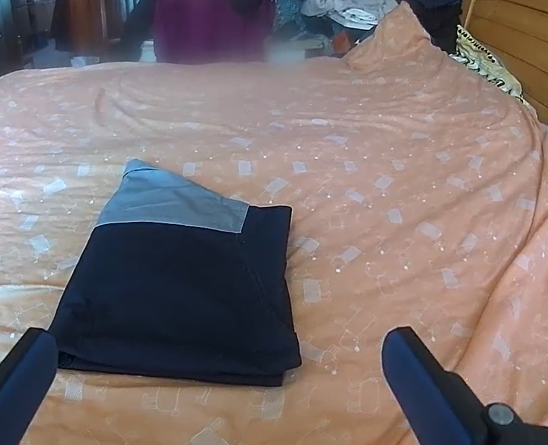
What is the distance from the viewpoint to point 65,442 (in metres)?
0.270

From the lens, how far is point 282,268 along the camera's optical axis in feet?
1.505

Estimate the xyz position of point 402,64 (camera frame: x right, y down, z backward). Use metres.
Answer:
(0.417, -0.490, -1.099)

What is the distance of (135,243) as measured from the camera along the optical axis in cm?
46.4

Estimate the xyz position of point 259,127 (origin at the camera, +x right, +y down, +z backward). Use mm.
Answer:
(-29, -210, -844)

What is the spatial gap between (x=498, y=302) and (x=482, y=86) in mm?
708

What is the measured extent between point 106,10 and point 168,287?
2158 millimetres

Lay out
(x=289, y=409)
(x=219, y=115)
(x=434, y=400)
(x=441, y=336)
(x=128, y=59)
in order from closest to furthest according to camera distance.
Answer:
(x=434, y=400) < (x=289, y=409) < (x=441, y=336) < (x=219, y=115) < (x=128, y=59)

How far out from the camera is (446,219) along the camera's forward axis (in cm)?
57.6

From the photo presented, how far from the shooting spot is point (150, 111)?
920 millimetres

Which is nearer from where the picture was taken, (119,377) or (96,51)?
(119,377)

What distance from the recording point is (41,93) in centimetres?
104.1

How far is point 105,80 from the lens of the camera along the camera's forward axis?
1.121m

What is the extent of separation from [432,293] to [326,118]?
548 millimetres

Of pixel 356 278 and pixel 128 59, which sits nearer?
pixel 356 278

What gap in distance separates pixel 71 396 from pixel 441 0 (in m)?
1.655

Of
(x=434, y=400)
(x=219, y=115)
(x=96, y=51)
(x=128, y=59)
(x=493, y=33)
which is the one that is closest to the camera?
(x=434, y=400)

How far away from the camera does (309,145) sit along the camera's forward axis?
74.9 cm

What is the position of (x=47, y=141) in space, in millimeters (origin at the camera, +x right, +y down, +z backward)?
(-514, -193, -766)

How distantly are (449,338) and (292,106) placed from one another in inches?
28.64

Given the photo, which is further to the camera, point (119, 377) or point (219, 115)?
point (219, 115)

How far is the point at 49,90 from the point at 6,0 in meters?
2.425

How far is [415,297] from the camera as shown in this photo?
1.515 ft
